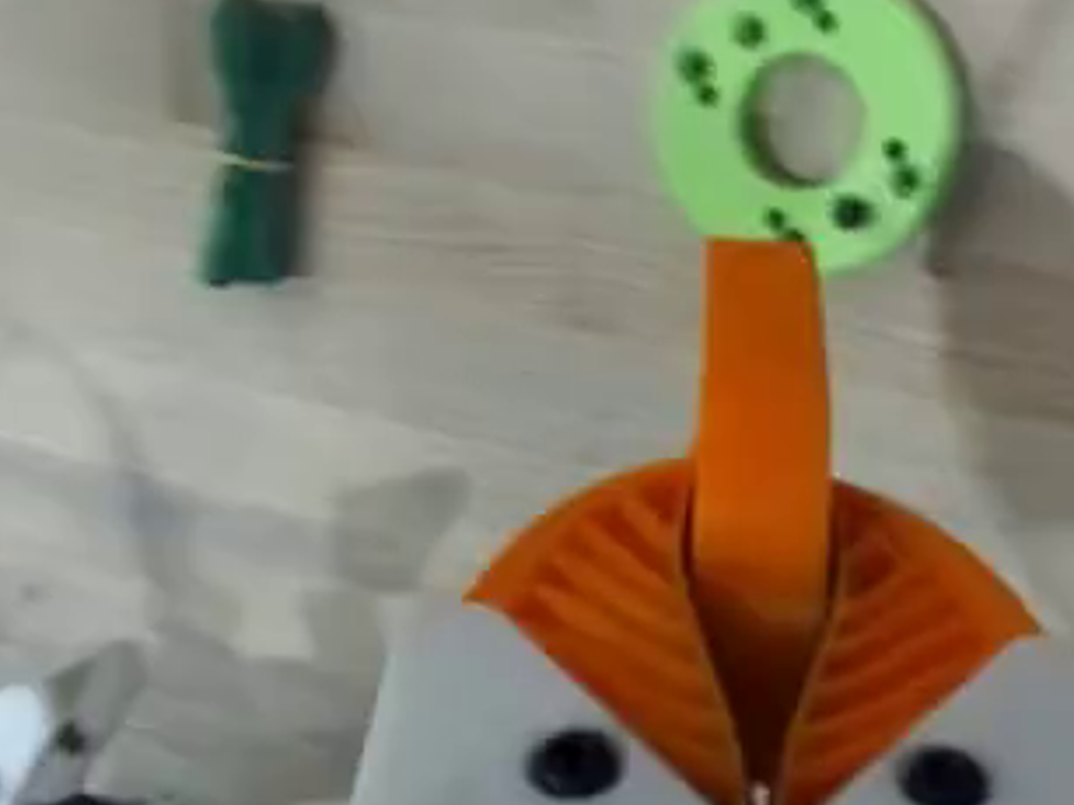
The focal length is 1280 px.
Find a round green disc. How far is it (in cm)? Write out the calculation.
Position in the image: (795, 8)
Opposite edges: (655, 117), (960, 117)
Size in the image = 960 - 655 = 305 px
Physical size ≈ 8.8 cm
Distance = focal length × physical size / size in the image = 1280 × 8.8 / 305 = 36.9 cm
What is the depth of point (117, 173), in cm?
46.1
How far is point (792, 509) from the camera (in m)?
0.174
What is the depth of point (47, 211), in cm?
47.5
